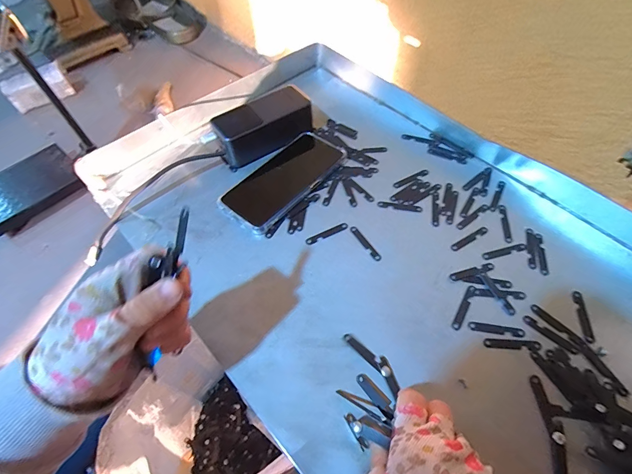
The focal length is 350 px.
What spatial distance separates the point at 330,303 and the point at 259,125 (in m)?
0.242

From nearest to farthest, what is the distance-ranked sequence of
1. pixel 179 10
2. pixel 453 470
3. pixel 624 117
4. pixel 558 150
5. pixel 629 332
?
pixel 453 470 < pixel 629 332 < pixel 624 117 < pixel 558 150 < pixel 179 10

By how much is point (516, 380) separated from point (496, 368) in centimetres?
1.8

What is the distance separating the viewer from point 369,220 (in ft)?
1.334

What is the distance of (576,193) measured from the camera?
395 mm

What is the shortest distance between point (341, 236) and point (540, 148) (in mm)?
1030

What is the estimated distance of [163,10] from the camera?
2.156 m

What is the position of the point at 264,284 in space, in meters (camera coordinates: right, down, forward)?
(-0.054, 0.050, 0.367)

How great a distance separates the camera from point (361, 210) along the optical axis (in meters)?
0.416

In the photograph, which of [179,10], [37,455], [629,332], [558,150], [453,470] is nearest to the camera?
[453,470]

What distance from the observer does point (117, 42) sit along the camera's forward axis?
6.744 ft

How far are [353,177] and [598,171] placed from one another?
987mm

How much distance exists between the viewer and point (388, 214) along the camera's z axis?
40.9 centimetres

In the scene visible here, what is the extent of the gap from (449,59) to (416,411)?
1257 millimetres

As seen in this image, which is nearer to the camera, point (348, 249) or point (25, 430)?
point (25, 430)

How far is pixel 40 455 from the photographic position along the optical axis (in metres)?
0.240

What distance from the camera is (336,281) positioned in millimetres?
362

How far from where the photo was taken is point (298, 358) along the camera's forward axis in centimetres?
32.1

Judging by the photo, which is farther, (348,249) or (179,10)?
(179,10)

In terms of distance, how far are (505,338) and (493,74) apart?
1.054 metres

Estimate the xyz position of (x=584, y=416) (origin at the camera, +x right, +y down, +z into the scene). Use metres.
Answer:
(0.221, 0.148, 0.282)

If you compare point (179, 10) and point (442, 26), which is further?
point (179, 10)

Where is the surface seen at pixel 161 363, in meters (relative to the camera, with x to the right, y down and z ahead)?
(-0.219, 0.180, 0.502)
